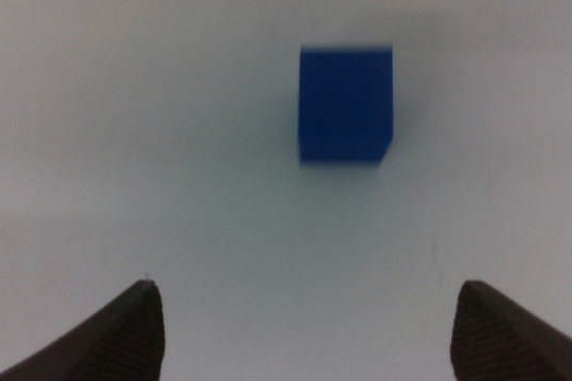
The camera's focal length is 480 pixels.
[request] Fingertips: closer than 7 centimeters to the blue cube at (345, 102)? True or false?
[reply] False
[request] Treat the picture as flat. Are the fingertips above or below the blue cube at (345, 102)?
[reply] Below
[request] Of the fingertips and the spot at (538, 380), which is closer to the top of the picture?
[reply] The fingertips
